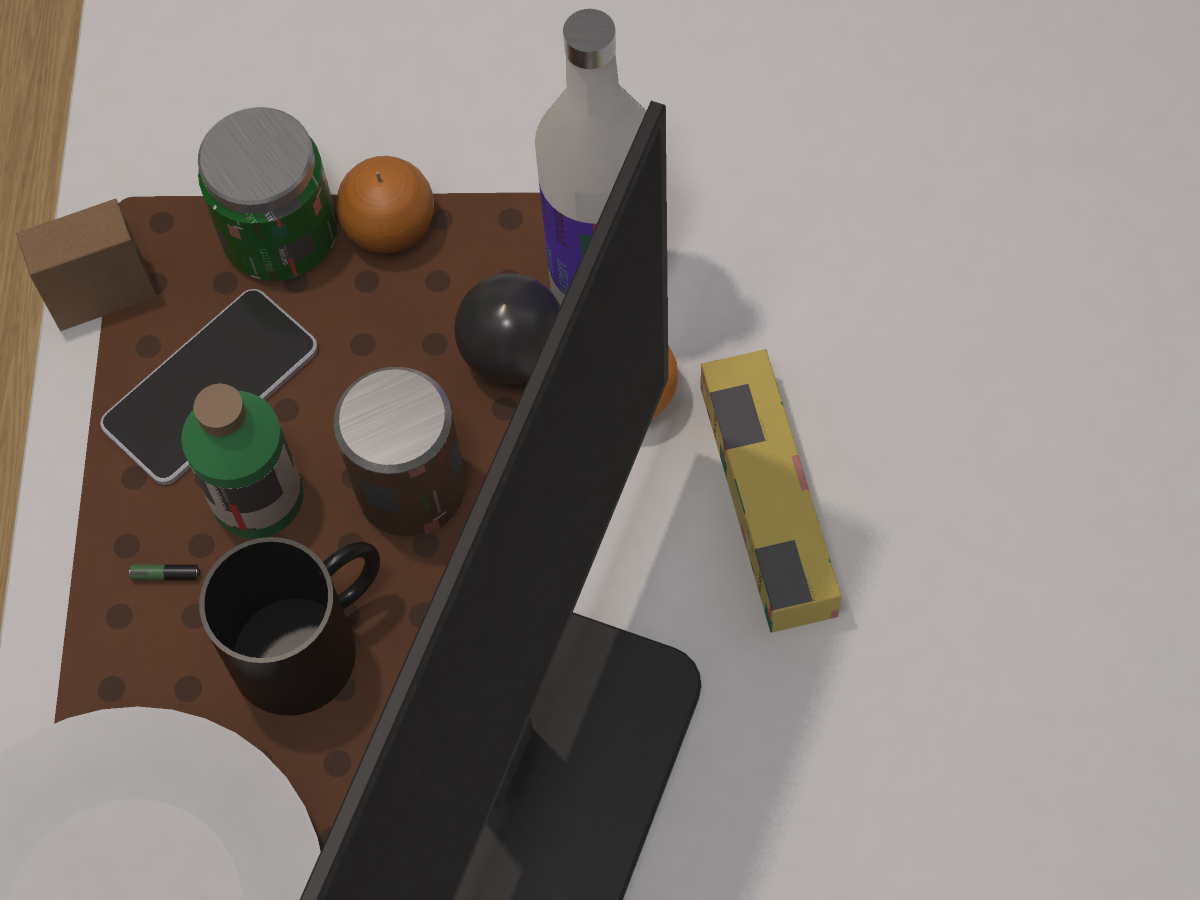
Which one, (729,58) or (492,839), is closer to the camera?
(492,839)

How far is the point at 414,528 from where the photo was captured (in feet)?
4.694

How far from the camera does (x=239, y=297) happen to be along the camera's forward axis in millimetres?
1519

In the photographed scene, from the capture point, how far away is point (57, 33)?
8.401 feet

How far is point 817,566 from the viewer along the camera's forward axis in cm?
138.8

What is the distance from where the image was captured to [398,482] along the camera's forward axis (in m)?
1.363

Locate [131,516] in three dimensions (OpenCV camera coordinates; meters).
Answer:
(-0.313, 0.044, 1.460)

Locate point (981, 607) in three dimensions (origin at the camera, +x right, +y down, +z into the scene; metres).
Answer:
(0.247, 0.102, 1.414)

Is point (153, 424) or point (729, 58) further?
point (729, 58)

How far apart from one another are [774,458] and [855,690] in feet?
0.519

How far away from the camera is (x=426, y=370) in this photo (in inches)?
59.02

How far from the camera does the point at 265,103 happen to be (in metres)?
1.596

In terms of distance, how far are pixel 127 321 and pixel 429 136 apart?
25.4 cm

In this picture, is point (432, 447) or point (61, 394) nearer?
point (432, 447)

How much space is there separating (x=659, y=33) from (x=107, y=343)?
18.11 inches

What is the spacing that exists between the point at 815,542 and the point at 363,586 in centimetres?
29.0

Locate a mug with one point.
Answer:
(280, 616)

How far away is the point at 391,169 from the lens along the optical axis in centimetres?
149.7

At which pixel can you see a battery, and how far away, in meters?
(164, 572), 1.431 meters
